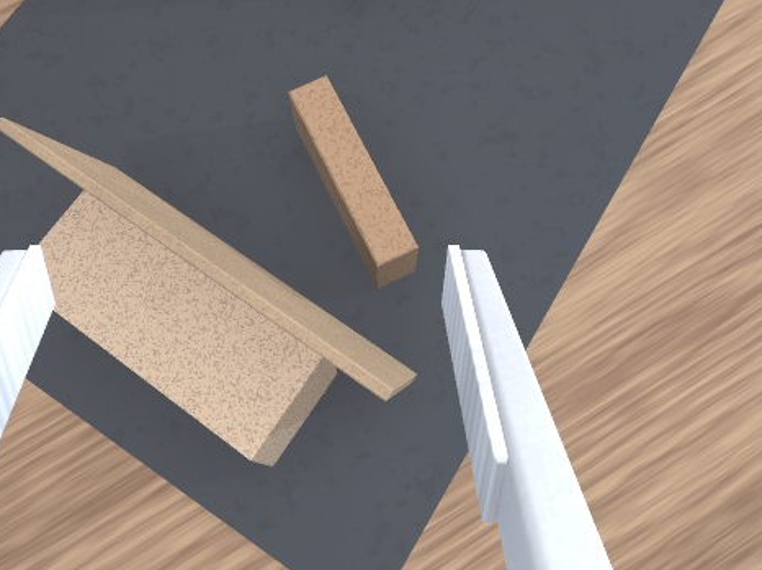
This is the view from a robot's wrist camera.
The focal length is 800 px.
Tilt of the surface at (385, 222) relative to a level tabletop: 0 degrees
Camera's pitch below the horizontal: 76 degrees
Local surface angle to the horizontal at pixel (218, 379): 0 degrees
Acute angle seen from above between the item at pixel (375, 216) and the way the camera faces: 27 degrees
